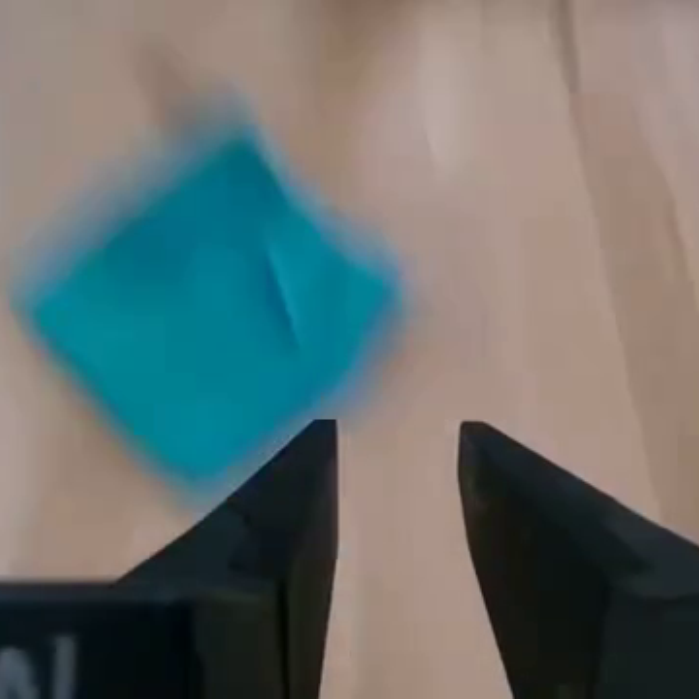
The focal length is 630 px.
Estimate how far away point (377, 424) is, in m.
0.283
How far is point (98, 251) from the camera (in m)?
0.301
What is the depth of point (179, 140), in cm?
33.0
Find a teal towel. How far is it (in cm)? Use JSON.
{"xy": [210, 317], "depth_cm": 29.4}
